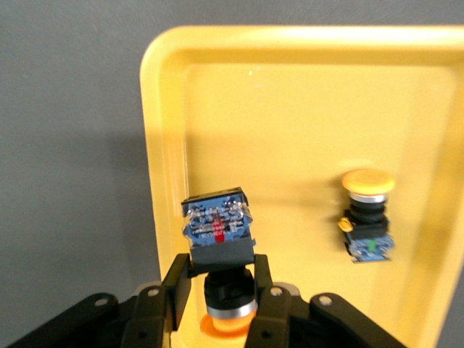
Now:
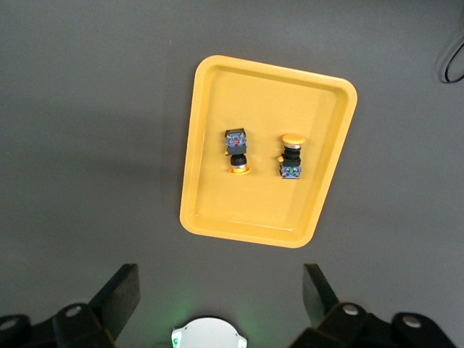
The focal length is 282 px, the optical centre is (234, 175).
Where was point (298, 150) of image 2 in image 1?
[381, 205]
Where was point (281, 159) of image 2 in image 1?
[347, 227]
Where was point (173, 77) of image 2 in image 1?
[114, 95]
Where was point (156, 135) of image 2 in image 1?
[107, 202]
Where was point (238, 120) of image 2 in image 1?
[248, 160]
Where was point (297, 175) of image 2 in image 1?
[386, 252]
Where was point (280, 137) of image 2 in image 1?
[338, 179]
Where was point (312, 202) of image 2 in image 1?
[422, 298]
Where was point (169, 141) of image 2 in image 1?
[131, 210]
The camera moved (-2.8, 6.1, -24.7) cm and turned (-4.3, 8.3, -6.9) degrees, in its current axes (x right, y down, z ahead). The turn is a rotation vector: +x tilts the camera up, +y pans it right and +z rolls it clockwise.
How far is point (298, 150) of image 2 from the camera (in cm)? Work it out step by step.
In image 1: (381, 205)
Lens distortion: small
Corrected for the turn = (381, 205) rotated by (4.3, -8.3, 6.9) degrees = (329, 196)
Parallax in y = 196 - 150 = 46 px
Pixels from centre = 196 - 175 = 21 px
Depth = (focal length · move down - pixels from centre · move ahead) / parallax = (282 · 6.1 - 21 · (-24.7)) / 46 = (1720.2 - (-518.7)) / 46 = 2238.9 / 46 = 48.7 cm
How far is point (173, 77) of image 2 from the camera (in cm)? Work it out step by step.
In image 1: (114, 95)
Lens distortion: small
Corrected for the turn = (114, 95) rotated by (4.3, -8.3, 6.9) degrees = (71, 46)
Parallax in x = 71 - 173 = -102 px
Pixels from centre = 71 - 234 = -163 px
Depth = (focal length · move right - pixels from centre · move ahead) / parallax = (282 · (-2.8) - (-163) · (-24.7)) / (-102) = (-789.6 - 4026.1) / (-102) = -4815.7 / (-102) = 47.2 cm
